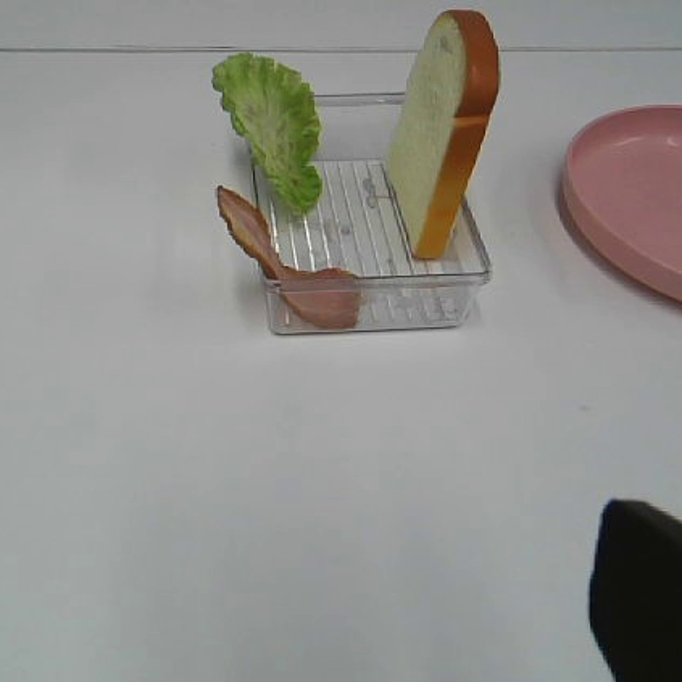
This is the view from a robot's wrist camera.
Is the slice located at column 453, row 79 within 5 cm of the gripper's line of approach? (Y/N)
N
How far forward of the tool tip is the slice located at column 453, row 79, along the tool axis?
Along the gripper's pointing direction, the slice located at column 453, row 79 lies ahead of the fingertips by 0.381 m.
